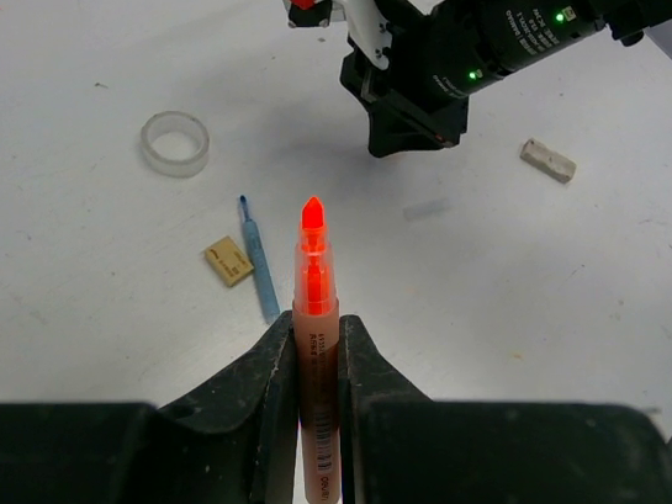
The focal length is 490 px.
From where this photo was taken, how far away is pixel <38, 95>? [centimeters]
38.4 centimeters.
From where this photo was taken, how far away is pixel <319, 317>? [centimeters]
11.0 centimeters.
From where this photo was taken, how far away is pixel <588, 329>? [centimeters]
42.5 centimeters.
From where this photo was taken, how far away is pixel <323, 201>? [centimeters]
41.0 centimeters.
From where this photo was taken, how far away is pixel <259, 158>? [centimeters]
41.1 centimeters.
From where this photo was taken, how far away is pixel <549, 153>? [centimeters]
47.6 centimeters.
